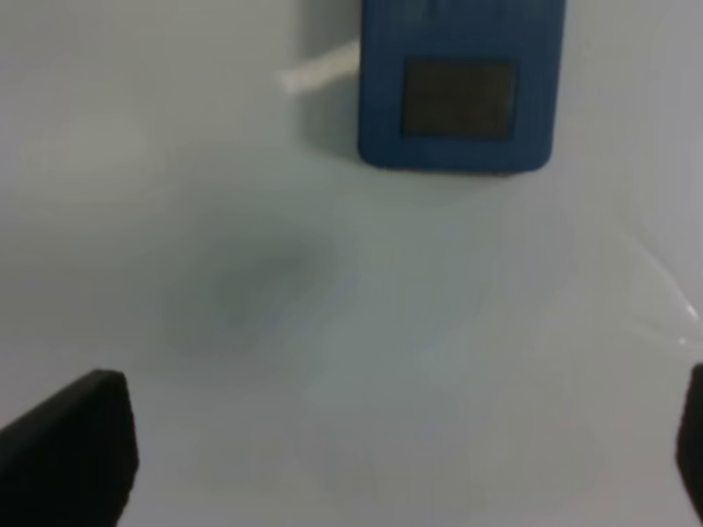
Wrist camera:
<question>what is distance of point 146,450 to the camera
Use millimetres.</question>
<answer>about 211 millimeters</answer>
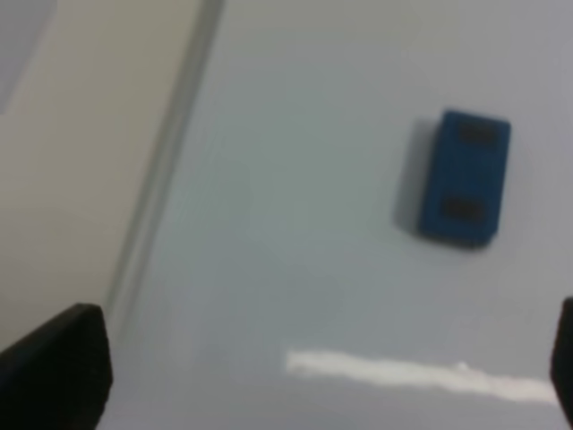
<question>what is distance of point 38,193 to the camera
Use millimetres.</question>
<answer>about 455 millimeters</answer>
